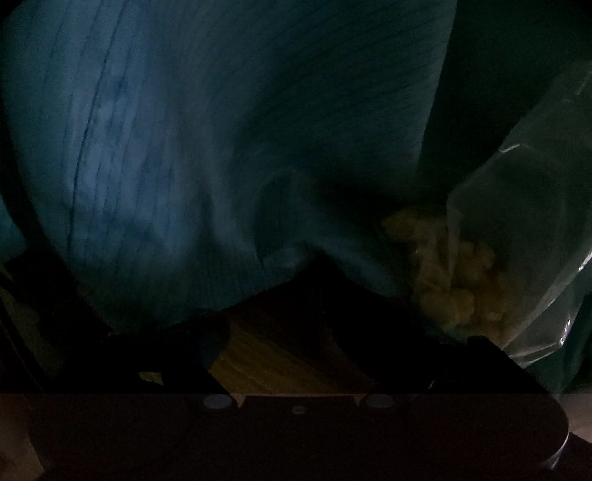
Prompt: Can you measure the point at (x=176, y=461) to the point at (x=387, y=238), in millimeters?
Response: Roughly 168 millimeters.

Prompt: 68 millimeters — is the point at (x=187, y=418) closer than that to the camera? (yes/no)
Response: yes

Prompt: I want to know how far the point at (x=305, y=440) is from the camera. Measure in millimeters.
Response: 47 millimeters.

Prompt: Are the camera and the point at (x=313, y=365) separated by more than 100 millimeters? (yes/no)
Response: yes

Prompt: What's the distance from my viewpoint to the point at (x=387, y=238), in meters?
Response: Around 0.177 meters.

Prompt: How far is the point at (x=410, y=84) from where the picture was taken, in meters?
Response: That's 0.083 meters.

